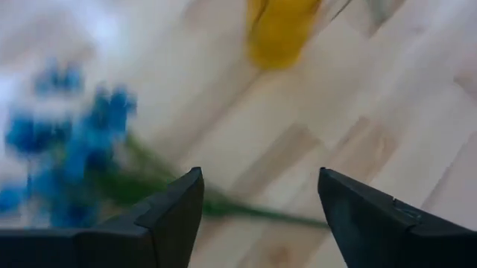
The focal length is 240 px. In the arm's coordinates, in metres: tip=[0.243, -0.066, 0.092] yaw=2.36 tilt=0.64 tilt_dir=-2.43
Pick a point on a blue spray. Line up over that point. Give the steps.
Blue spray: at (68, 149)
Spot straight below the gripper: (246, 192)
Gap right in the image ≈ -0.141 m
Gap up in the image ≈ 0.030 m
Image right, in the arm's axes = (cos(yaw), sin(yaw)) = (cos(2.36), sin(2.36)) = (-0.710, 0.704)
Image up, in the arm's axes = (-sin(yaw), cos(yaw)) = (-0.704, -0.710)
Move = gap right × image right + gap up × image up = -0.141 × (-0.710, 0.704) + 0.030 × (-0.704, -0.710) = (0.079, -0.121) m
New position = tip + move = (0.243, -0.066) + (0.079, -0.121) = (0.322, -0.187) m
Length of the move = √(0.079² + (-0.121)²) = 0.145 m
Already lined up (within 0.02 m)? 0.145 ≥ 0.02, so no
